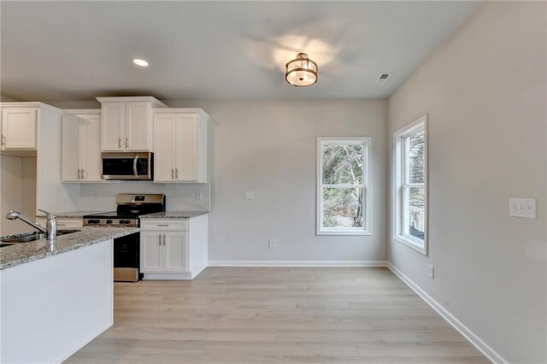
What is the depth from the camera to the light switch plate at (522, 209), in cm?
159.5
